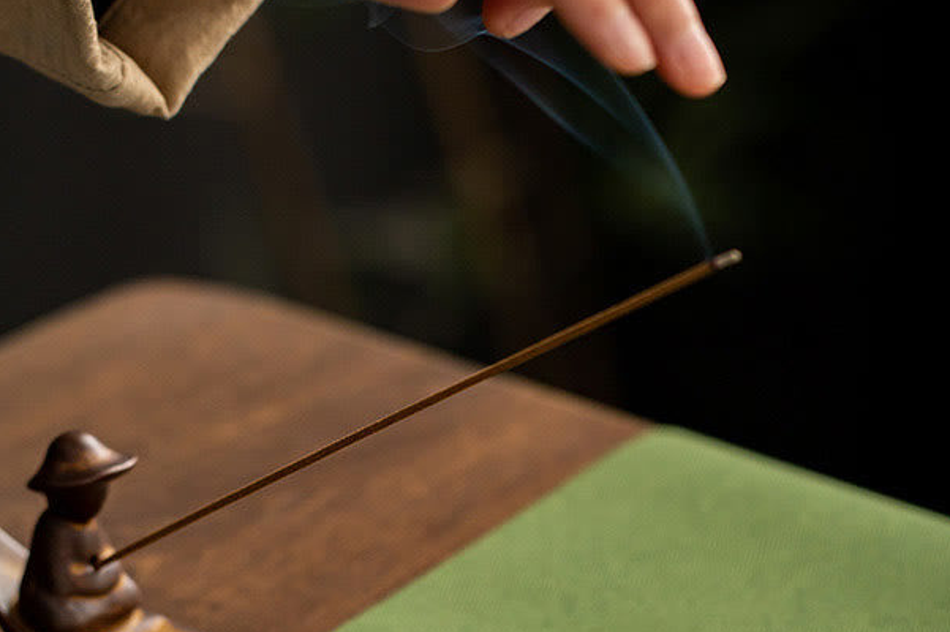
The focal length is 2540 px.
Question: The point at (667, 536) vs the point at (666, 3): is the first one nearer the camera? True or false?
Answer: false

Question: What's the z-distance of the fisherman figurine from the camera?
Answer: 24.9 in

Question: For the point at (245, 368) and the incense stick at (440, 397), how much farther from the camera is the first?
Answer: 10.8 in

